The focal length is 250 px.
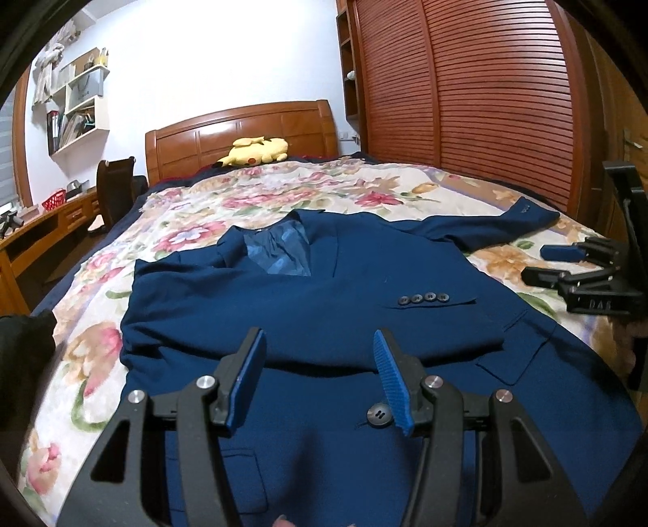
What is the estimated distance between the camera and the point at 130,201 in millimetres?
1108

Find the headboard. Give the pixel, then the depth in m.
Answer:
[243,134], 1.534 m

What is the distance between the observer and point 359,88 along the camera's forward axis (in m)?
1.345

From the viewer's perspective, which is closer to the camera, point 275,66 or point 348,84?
point 275,66

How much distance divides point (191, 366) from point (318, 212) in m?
0.356

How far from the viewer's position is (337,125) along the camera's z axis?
182.3 cm

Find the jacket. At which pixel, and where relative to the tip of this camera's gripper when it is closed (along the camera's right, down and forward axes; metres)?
(324, 308), offset (0.003, 0.006, 0.126)

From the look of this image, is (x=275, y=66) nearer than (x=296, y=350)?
No

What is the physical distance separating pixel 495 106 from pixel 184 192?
5.152 feet

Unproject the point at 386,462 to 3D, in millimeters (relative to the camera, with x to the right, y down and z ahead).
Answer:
(39, 118, 115)

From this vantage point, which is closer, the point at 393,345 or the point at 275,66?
the point at 393,345

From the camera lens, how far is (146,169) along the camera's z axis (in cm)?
136.8

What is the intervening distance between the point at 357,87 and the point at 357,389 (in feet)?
5.809

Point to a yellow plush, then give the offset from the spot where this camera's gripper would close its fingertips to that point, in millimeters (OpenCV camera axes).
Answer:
[255, 150], offset (-424, -793, 1297)

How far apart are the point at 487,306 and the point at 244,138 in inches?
65.85

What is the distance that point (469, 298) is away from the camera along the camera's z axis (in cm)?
23.9

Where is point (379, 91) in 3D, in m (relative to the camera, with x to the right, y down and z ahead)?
(0.357, -1.099, 1.230)

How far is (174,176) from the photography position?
4.749 feet

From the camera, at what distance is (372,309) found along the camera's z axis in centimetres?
25.3

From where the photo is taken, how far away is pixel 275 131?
1599 millimetres
